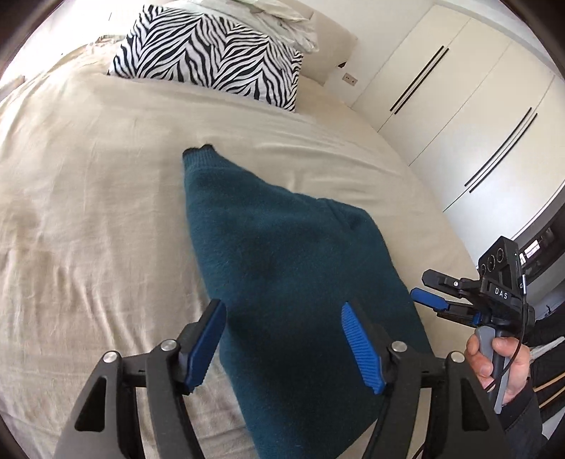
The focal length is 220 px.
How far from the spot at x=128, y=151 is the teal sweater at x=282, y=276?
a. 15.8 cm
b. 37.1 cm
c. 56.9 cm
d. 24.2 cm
d.
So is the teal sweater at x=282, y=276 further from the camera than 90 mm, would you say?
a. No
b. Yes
b.
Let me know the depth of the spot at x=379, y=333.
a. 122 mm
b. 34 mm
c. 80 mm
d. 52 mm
c.
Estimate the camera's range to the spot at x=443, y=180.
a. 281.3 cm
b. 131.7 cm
b.
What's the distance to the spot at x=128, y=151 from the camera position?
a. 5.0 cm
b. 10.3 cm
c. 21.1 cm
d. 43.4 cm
c.
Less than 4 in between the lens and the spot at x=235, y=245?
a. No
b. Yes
a.
